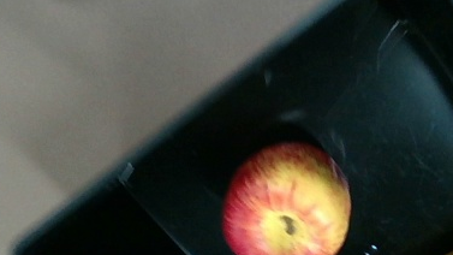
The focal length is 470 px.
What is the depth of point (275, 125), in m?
0.307
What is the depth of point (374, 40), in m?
0.286
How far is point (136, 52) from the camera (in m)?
0.298
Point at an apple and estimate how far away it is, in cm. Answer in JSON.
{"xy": [287, 199], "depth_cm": 25.0}
